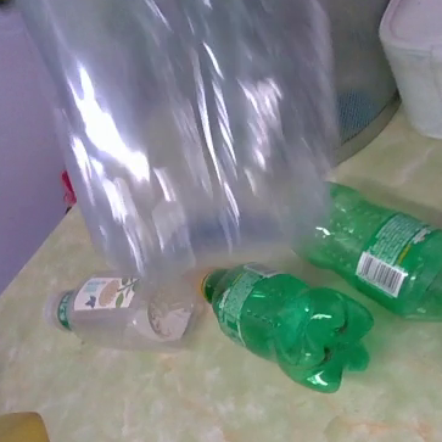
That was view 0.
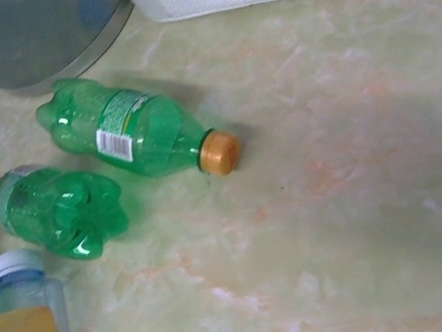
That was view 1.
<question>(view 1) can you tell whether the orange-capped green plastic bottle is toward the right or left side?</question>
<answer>left</answer>
